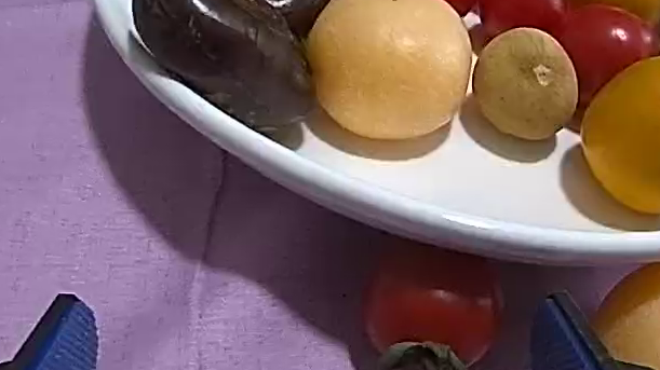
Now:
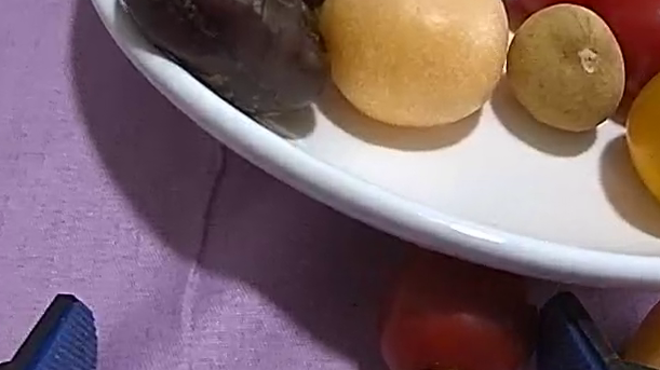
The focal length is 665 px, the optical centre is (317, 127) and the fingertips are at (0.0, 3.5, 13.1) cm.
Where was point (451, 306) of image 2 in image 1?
[427, 285]
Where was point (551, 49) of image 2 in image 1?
[510, 66]
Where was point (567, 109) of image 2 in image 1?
[526, 118]
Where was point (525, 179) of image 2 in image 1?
[491, 180]
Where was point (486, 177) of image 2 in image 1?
[457, 178]
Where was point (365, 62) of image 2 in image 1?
[346, 82]
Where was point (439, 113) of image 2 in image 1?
[412, 126]
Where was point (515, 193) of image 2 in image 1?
[483, 191]
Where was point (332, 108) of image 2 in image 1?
[318, 124]
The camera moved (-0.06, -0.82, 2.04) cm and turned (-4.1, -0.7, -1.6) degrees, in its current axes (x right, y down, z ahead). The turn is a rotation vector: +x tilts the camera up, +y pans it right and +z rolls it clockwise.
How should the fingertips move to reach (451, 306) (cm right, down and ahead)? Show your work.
Match in image 1: (427, 285)
Lens distortion: small
Without the rotation = (427, 285) rotated by (4.1, 0.7, 1.6) degrees = (430, 239)
Disparity in y = 239 - 306 = -67 px
Pixels from centre = 239 - 127 = 112 px
Depth = (focal length * move down - pixels from centre * move ahead) / disparity = (665 * (-0.82) - 112 * 2.04) / (-67) = (-545.3 - 228.48) / (-67) = -773.78 / (-67) = 11.5 cm
Right of the camera = (x - centre x) * depth / focal length = (451 - 317) * 11.5 / 665 = 2.3 cm
Down from the camera = (y - centre y) * depth / focal length = (306 - 127) * 11.5 / 665 = 3.1 cm
Offset = (right, down, depth) - fingertips = (2.3, 3.1, 11.5) - (0.0, 3.5, 13.1) = (2.3, -0.4, -1.6) cm
Would the fingertips close on that exact spot? maybe
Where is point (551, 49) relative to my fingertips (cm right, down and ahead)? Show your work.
Match in image 1: (510, 66)
Lens distortion: too large to triangulate
Estimated depth: about 13.9 cm
Right of the camera: about 5.1 cm
Down from the camera: about -1.7 cm
Offset = (right, down, depth) - fingertips = (5.1, -1.7, 13.9) - (0.0, 3.5, 13.1) = (5.1, -5.2, 0.8) cm
Would the fingertips close on that exact spot? no
